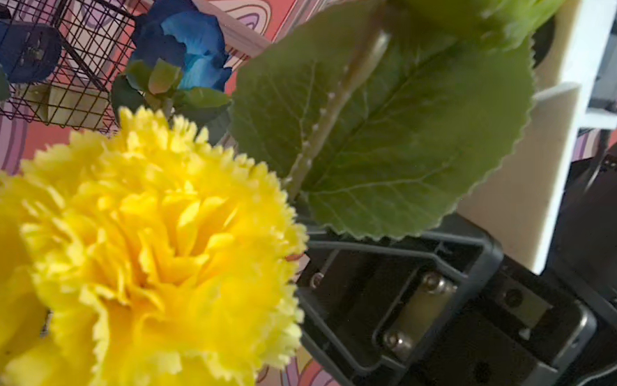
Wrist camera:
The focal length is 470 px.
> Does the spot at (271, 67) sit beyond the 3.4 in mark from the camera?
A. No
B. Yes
B. Yes
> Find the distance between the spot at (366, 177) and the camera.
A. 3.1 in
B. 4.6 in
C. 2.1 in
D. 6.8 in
B. 4.6 in
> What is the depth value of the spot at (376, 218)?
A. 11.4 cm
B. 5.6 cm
A. 11.4 cm
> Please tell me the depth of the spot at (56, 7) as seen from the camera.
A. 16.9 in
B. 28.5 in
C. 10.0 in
A. 16.9 in
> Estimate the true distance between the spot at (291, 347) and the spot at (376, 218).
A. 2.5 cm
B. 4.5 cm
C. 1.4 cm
B. 4.5 cm
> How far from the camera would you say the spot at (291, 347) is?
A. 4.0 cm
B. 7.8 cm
B. 7.8 cm
